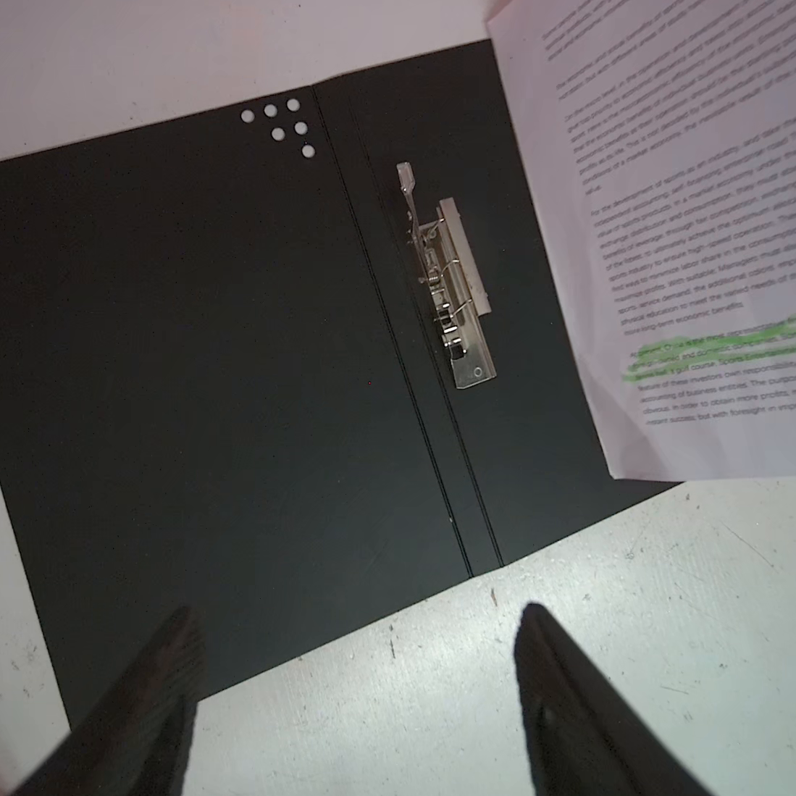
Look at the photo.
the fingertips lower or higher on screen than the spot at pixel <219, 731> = higher
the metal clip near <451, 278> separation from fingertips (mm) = 251
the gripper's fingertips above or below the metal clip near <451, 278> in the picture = below
